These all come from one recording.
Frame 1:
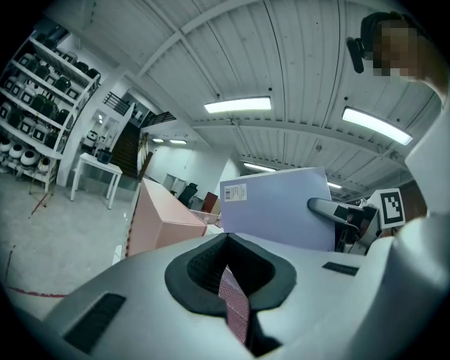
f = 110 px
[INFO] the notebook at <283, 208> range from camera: 0.21 metres
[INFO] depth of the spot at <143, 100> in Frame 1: 5.14 metres
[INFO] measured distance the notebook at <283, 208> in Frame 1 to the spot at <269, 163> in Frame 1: 3.93 metres
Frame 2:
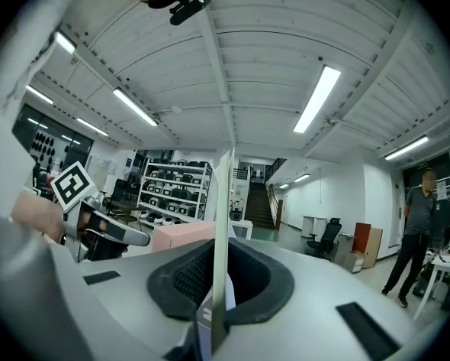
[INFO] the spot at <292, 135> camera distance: 2.41 metres
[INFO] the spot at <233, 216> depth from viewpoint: 2.48 metres
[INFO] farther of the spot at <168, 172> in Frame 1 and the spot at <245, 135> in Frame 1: the spot at <168, 172> in Frame 1
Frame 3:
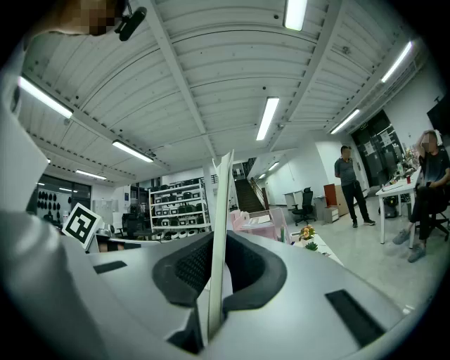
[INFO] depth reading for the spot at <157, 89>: 1.18 metres
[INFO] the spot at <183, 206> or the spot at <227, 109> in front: the spot at <227, 109>
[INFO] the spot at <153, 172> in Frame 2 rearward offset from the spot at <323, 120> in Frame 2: 1.66 metres
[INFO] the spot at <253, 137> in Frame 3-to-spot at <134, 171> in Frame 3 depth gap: 0.66 metres
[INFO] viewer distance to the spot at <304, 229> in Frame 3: 0.58 metres
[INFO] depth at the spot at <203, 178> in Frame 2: 2.83 metres
